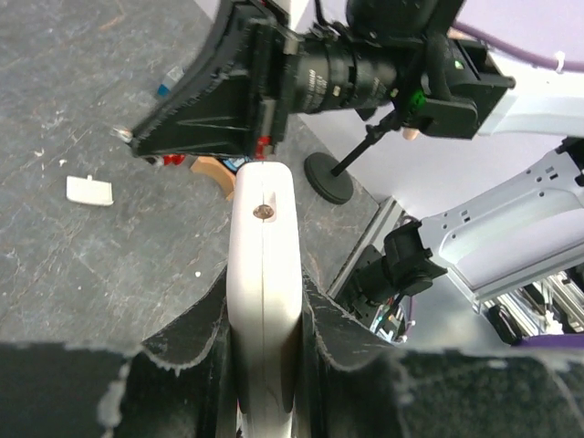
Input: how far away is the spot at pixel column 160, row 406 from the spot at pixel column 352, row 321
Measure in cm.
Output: about 5.5 centimetres
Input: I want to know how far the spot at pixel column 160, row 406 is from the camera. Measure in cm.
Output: about 4.6 centimetres
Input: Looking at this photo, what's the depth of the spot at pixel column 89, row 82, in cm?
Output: about 52.4 centimetres
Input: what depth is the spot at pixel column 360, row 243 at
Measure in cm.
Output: about 73.9 centimetres
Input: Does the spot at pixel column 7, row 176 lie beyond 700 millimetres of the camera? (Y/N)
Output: N
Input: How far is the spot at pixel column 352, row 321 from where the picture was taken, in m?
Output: about 0.092 metres
